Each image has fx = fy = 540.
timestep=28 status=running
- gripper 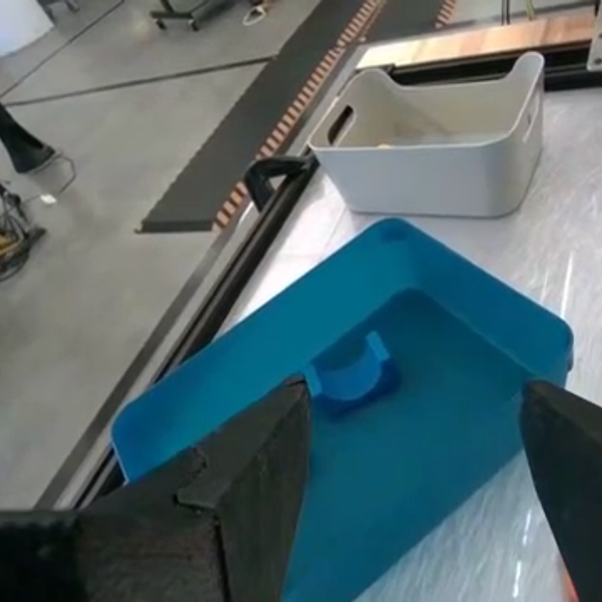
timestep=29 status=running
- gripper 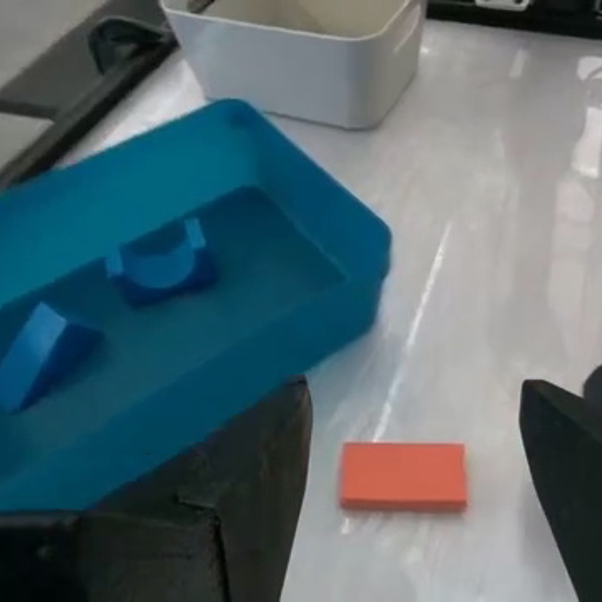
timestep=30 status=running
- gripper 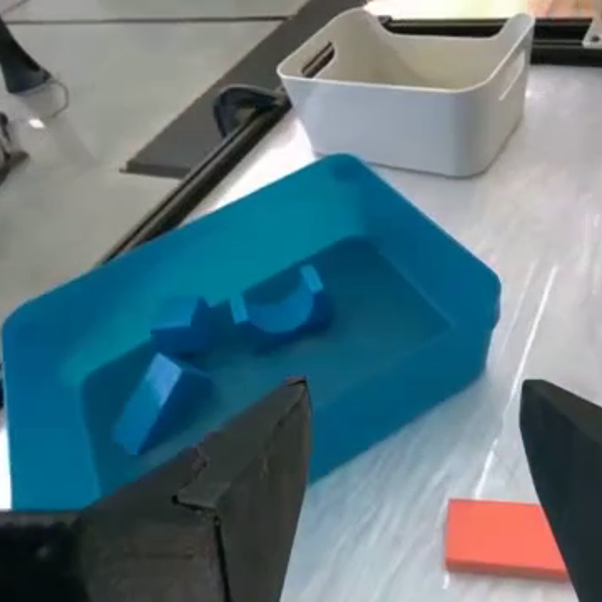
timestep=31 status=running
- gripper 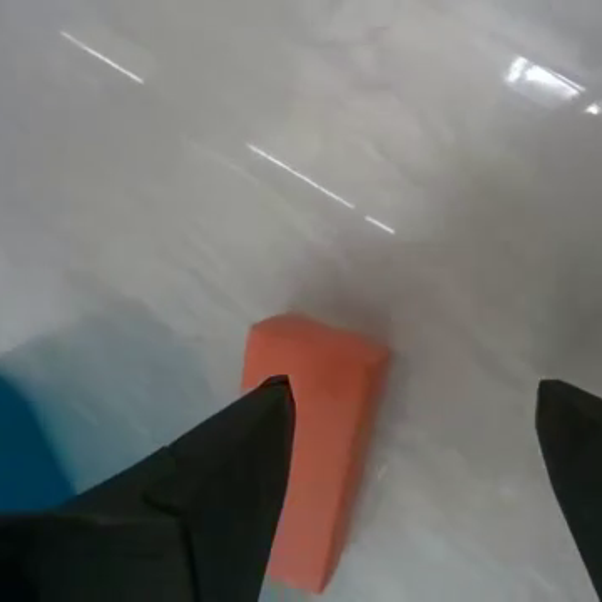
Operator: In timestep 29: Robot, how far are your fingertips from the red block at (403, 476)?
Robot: 0.166 metres
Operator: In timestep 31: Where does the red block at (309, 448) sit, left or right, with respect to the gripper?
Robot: left
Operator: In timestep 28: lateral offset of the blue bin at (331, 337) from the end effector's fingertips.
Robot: 0.042 metres to the left
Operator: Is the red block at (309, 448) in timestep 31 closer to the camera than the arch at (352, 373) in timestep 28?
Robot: yes
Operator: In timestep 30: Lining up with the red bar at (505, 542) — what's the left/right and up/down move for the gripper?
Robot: 0.051 metres to the right / 0.129 metres down
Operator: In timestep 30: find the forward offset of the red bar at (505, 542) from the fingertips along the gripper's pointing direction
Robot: 0.097 metres
